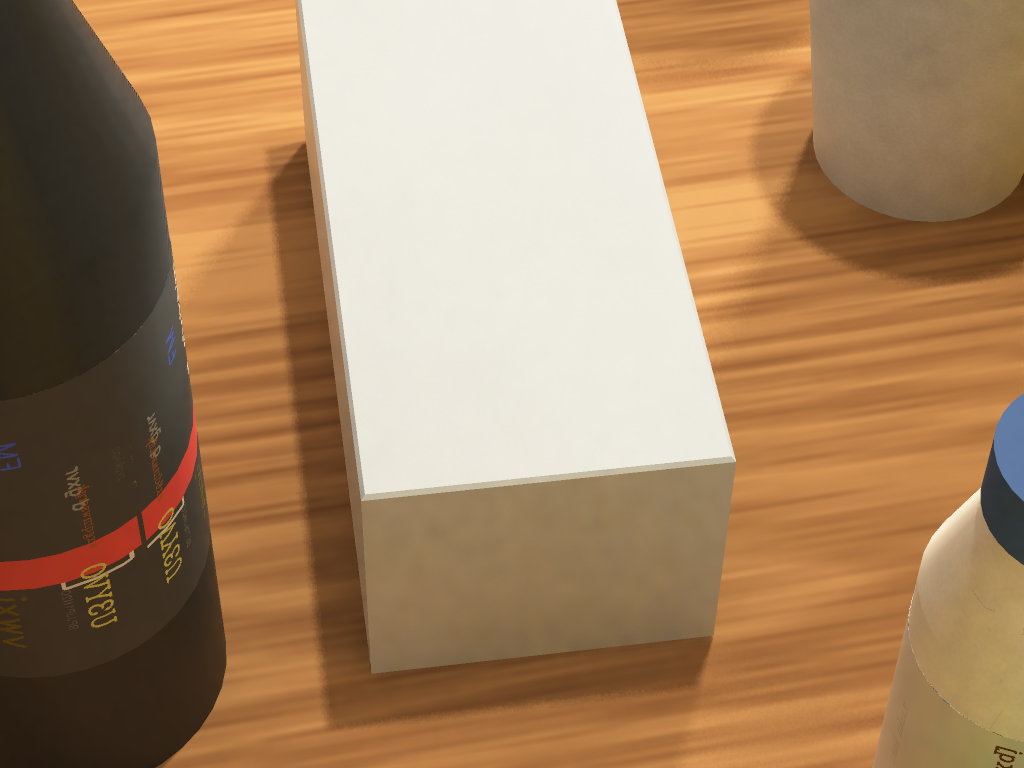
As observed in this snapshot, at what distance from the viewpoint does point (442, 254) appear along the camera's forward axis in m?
0.471

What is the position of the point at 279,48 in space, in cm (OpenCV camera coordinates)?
(-5.8, -8.4, 59.6)

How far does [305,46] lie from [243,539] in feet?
0.348

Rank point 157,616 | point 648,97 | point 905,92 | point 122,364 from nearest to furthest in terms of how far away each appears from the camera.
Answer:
1. point 122,364
2. point 157,616
3. point 905,92
4. point 648,97

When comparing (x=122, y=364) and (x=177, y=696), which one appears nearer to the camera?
(x=122, y=364)

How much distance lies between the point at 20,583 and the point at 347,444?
94 millimetres

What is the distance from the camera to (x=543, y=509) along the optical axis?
0.441 m

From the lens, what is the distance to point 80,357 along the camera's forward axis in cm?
37.0

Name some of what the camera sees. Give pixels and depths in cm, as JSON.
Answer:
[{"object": "box", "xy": [509, 333], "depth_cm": 45.7}]

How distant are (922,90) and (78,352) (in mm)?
226

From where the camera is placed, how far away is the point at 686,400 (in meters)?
0.447

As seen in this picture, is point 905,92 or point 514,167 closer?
point 514,167

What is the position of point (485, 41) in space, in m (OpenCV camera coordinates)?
(-0.006, -0.073, 0.512)

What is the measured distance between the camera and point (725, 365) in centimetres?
52.9

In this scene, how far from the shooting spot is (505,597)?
1.510 feet

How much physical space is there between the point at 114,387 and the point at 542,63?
0.160 m

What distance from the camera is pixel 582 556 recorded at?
45.4 cm

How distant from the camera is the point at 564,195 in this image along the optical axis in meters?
0.482
